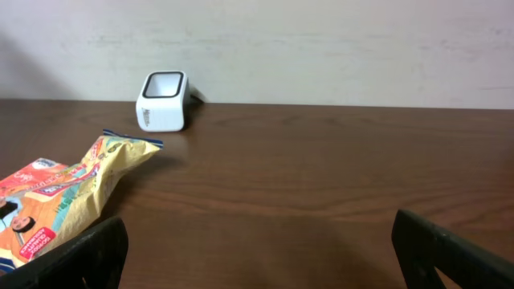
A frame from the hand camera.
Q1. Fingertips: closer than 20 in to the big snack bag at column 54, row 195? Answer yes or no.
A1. yes

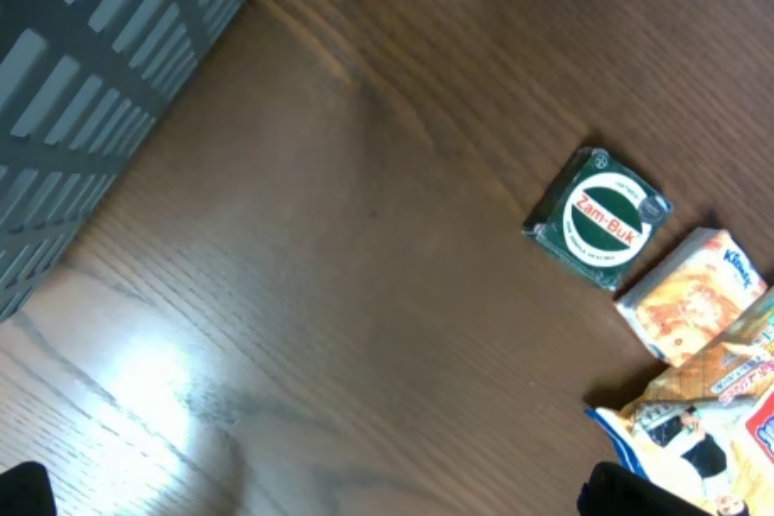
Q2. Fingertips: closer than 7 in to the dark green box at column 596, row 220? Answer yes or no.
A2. no

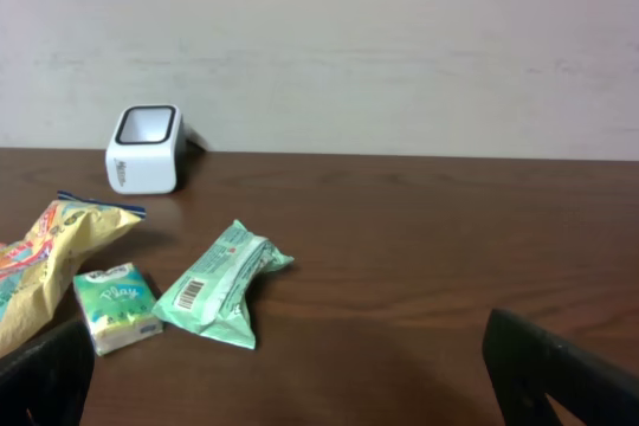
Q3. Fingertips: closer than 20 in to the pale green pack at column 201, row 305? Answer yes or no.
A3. yes

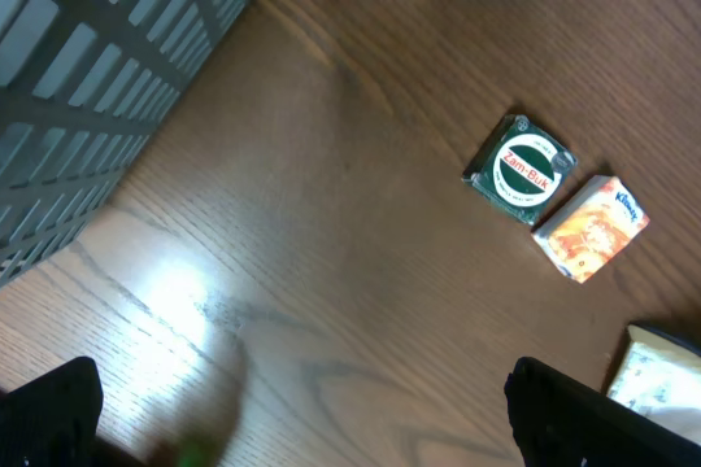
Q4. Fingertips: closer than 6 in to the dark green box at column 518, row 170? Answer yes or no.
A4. no

